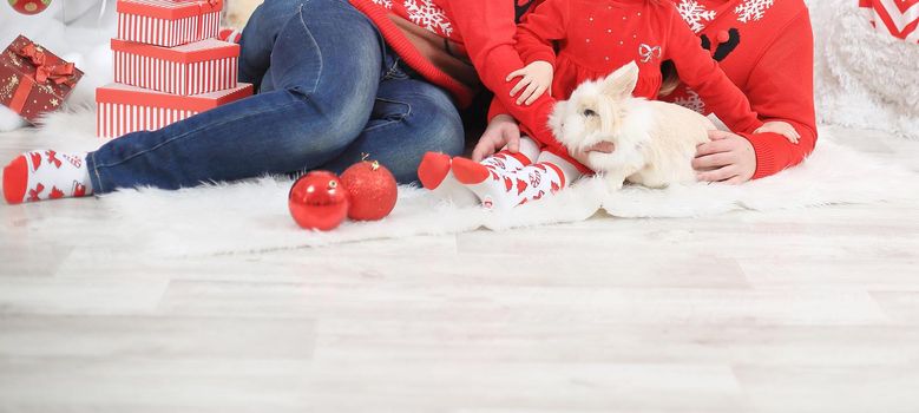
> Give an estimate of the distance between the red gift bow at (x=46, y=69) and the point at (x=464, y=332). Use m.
Close to 1.15 metres.
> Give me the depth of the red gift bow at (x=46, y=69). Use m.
Looks like 2.75 metres.
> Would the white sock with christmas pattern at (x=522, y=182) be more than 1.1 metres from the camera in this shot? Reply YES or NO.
YES
